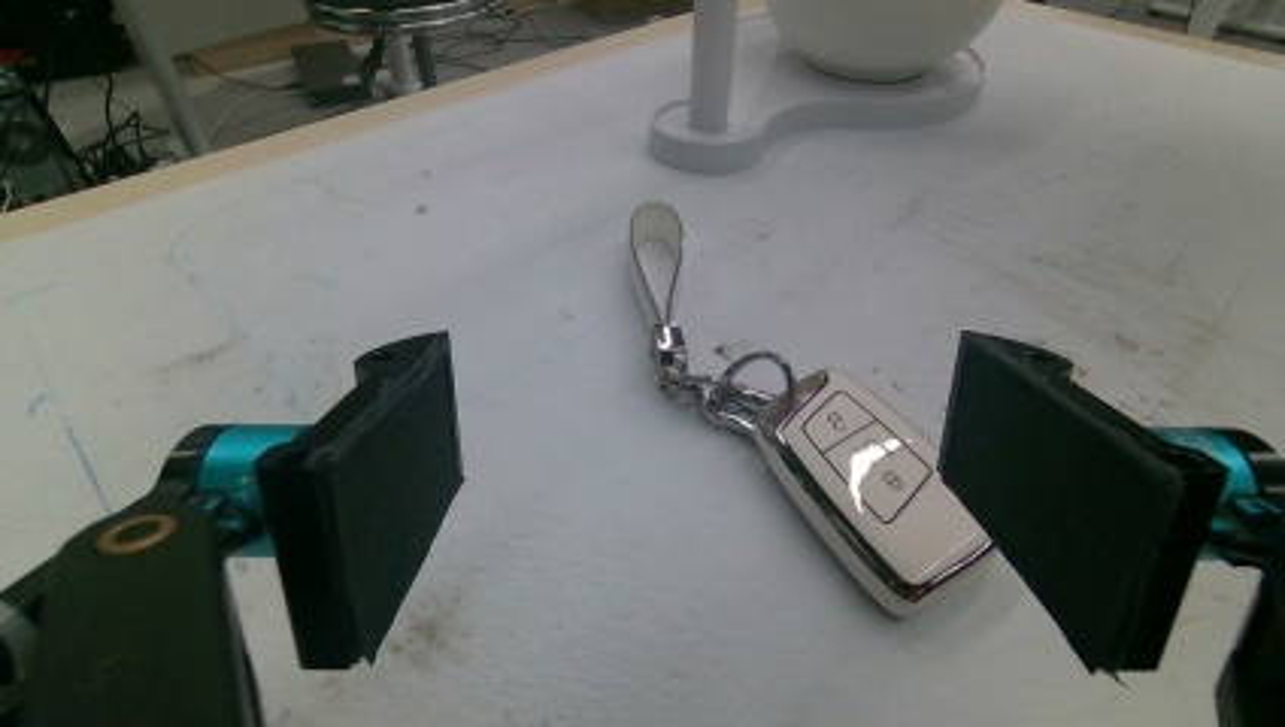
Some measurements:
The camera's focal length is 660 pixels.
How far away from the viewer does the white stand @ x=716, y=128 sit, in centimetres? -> 32.3 cm
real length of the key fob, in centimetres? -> 6.2 cm
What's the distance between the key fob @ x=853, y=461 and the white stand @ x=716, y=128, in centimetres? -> 21.0 cm
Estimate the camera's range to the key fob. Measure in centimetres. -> 16.9 cm
